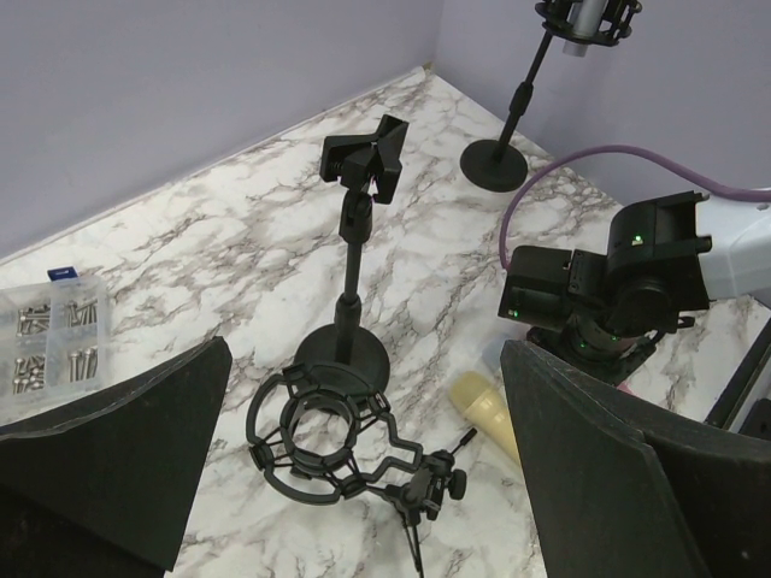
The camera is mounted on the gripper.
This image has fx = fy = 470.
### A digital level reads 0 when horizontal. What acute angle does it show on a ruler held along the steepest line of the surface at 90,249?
approx. 0 deg

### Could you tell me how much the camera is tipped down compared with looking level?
approx. 56 deg

